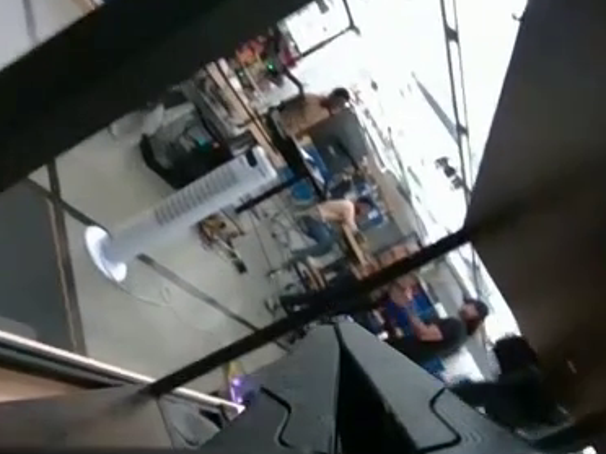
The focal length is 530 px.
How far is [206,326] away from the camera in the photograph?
10.542 feet

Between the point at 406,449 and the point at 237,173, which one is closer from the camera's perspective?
the point at 406,449

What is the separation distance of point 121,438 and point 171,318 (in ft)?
7.791

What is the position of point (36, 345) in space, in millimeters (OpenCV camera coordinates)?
(-275, 123, 526)

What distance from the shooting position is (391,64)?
3787 millimetres

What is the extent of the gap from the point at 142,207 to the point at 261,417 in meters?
3.370

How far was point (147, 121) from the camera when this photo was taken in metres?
3.943

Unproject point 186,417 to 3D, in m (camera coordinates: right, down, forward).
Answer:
(-0.160, 0.262, 0.705)

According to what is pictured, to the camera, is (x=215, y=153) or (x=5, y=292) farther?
(x=215, y=153)

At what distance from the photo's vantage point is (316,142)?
4.041 metres

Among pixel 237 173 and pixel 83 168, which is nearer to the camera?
pixel 237 173

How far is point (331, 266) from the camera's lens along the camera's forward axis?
442.8 cm

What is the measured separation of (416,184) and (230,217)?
1.557m

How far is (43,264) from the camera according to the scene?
2.003 metres

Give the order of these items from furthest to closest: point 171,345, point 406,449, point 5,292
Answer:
point 171,345
point 5,292
point 406,449

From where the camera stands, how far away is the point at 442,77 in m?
3.685

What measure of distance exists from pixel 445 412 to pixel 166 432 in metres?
0.636

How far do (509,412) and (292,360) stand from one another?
508mm

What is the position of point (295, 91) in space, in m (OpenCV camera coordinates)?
(-0.060, -0.993, 3.957)

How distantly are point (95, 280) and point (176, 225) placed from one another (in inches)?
17.53

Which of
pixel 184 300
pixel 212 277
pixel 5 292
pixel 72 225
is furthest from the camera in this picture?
pixel 212 277

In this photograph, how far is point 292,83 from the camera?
3.940m

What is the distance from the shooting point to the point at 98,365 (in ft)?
1.984
